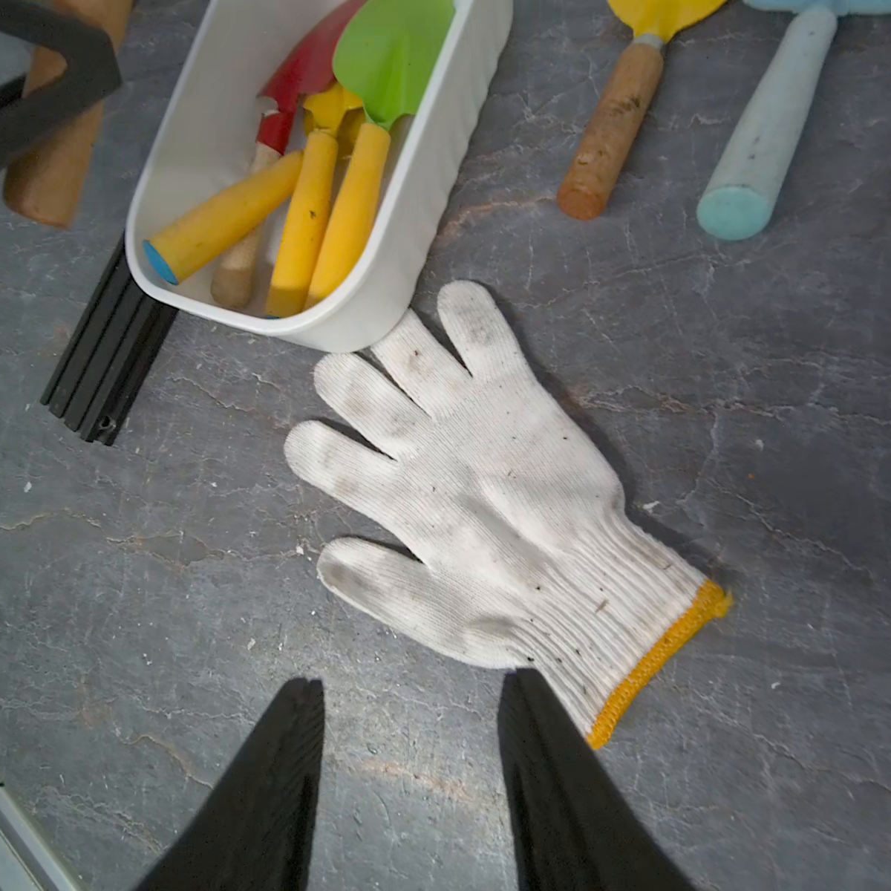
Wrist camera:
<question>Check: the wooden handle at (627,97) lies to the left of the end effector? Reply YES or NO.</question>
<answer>NO.</answer>
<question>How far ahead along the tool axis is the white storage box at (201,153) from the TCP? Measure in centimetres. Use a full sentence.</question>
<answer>The forward offset of the white storage box at (201,153) from the gripper's fingertips along the gripper's pointing direction is 27.3 centimetres.</answer>
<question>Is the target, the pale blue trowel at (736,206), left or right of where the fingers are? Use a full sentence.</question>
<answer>In this image, the pale blue trowel at (736,206) sits on the gripper's right.</answer>
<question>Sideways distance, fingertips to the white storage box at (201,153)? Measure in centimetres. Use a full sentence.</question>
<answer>Seen from the wrist camera, the white storage box at (201,153) is offset from the fingertips by 12.8 centimetres left.</answer>
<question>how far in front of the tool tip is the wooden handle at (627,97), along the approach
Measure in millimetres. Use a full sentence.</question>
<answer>The approach-axis offset between the TCP and the wooden handle at (627,97) is 204 millimetres.</answer>
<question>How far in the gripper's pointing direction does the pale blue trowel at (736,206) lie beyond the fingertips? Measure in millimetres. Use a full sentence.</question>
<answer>Ignoring sideways offset, the pale blue trowel at (736,206) is ahead of the fingertips along the tool axis by 146 millimetres.</answer>
